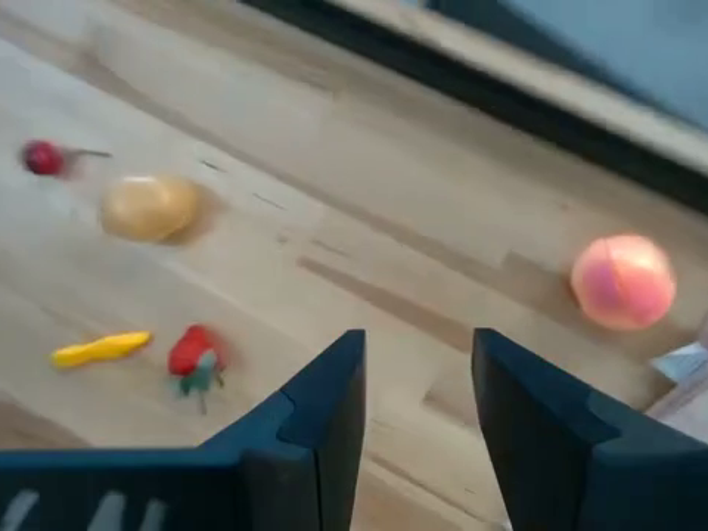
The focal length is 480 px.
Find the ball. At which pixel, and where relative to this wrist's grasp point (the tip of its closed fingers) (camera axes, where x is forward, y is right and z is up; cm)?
(621, 280), offset (13.9, 12.7, 1.1)

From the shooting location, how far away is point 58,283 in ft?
1.142

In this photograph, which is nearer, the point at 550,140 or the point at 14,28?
the point at 550,140

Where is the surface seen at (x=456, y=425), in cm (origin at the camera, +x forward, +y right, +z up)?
(30.3, 6.6, -10.2)

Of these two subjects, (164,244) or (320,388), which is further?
(164,244)

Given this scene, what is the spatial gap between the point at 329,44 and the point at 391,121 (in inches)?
2.67

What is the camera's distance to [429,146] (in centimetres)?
31.0

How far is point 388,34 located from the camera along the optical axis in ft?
1.038

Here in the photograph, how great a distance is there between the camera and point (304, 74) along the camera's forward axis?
32.4 cm

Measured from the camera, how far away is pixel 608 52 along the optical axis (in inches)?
11.40

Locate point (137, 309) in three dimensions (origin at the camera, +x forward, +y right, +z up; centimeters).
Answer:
(33.8, -14.9, -3.0)

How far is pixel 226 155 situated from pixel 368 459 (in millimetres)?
224

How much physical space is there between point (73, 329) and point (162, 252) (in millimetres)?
86

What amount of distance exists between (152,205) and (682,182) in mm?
328

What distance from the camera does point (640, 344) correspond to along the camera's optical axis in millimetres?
285

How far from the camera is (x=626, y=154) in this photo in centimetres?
29.0

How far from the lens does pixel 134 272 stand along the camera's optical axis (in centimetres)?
33.9

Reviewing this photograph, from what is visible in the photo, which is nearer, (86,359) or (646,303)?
(646,303)
